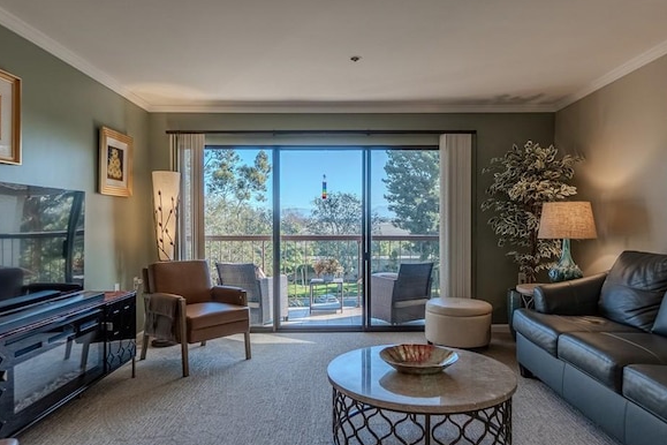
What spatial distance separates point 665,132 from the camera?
9.67 ft

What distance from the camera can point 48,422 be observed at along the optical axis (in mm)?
2480

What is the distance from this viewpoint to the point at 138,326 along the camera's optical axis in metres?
4.26

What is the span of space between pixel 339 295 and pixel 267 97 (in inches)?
90.7

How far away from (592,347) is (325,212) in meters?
2.97

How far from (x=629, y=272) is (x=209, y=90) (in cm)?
392

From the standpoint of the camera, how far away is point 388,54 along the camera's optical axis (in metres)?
3.13

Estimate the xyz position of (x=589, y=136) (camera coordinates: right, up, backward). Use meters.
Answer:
(2.47, 0.83, -3.88)

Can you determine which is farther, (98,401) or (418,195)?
(418,195)

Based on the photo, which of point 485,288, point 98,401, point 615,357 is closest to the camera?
point 615,357

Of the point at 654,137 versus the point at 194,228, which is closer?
the point at 654,137

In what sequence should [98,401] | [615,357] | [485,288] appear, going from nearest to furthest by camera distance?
[615,357] < [98,401] < [485,288]

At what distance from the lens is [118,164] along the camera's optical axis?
156 inches

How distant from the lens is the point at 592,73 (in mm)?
3484

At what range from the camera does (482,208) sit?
4459 mm

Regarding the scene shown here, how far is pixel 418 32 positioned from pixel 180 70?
202 centimetres

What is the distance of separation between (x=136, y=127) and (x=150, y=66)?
43.0 inches

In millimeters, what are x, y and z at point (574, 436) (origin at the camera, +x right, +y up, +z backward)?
(1349, -1198, -2223)

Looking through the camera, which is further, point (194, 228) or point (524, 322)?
point (194, 228)

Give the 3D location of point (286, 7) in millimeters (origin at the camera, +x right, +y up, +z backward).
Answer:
(-280, 1282, -2467)

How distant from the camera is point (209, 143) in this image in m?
4.61

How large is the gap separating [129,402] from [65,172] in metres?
1.80

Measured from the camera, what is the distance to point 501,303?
177 inches
